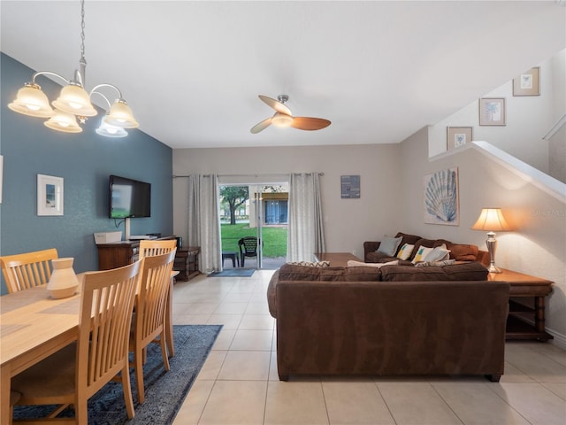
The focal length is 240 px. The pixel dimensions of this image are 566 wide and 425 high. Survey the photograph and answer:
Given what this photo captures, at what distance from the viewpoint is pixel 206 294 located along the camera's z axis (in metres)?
4.02

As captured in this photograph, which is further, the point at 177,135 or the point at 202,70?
the point at 177,135

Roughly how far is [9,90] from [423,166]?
5.64m

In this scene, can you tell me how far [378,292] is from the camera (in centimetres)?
182

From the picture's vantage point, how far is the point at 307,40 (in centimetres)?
209

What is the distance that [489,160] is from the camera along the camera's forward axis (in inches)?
119

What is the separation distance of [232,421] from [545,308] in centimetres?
312

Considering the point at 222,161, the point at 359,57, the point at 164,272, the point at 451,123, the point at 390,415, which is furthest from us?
the point at 222,161

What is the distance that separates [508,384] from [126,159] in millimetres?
5229

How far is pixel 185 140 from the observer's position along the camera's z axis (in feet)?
16.3

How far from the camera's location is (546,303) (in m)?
2.40

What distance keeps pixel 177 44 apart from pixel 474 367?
3587 mm

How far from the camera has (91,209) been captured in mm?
3207

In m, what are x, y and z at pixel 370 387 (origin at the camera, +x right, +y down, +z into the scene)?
(0.66, 1.32, 1.82)

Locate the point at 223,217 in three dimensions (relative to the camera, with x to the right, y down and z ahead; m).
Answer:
(-1.43, 0.12, 5.77)

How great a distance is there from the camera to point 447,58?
236 cm

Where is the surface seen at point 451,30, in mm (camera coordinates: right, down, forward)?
(1395, -1505, 1994)

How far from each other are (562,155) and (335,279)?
4.53 meters

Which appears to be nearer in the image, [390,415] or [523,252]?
[390,415]

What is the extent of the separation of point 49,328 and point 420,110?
14.8 ft

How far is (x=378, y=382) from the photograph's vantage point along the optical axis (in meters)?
1.87

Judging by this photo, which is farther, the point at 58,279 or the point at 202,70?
the point at 202,70

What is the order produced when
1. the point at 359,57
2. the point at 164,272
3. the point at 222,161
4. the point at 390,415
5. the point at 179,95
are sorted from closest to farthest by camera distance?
the point at 390,415 < the point at 164,272 < the point at 359,57 < the point at 179,95 < the point at 222,161
